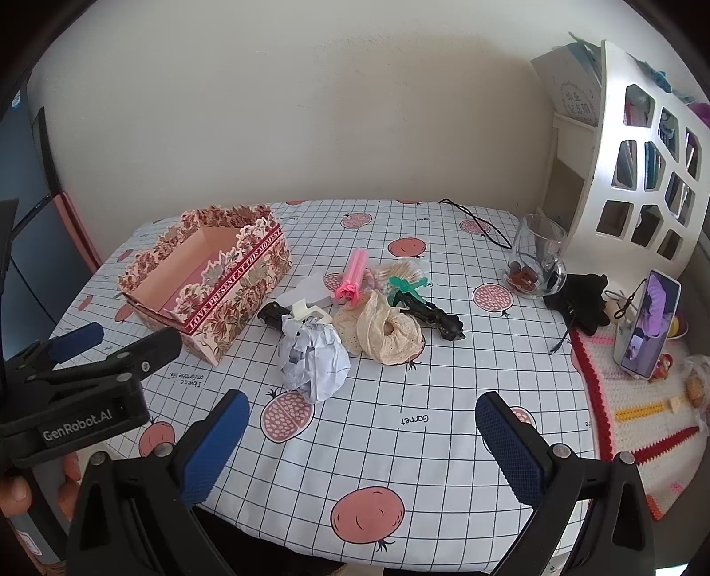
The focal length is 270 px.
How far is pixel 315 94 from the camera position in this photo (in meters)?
0.50

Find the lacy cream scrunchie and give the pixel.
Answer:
(386, 335)

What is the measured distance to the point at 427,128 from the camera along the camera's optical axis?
1.745ft

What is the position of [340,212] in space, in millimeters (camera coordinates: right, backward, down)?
(-48, -605, -226)

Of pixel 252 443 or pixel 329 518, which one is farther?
pixel 252 443

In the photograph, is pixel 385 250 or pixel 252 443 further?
pixel 385 250

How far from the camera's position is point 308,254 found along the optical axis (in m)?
0.50

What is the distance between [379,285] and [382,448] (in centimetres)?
22.3

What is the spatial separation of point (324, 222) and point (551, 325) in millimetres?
495

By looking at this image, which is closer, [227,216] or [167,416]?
[167,416]

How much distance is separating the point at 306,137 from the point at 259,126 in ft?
0.46

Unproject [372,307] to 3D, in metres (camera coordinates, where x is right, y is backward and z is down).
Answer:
(0.014, -0.325, -0.002)

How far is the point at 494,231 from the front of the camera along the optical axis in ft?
1.71

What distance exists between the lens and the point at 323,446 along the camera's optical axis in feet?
0.87

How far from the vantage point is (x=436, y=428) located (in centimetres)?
26.9

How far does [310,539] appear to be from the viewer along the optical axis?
0.19 metres

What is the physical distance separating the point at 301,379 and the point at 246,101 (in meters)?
0.72

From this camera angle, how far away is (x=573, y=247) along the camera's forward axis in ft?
1.21
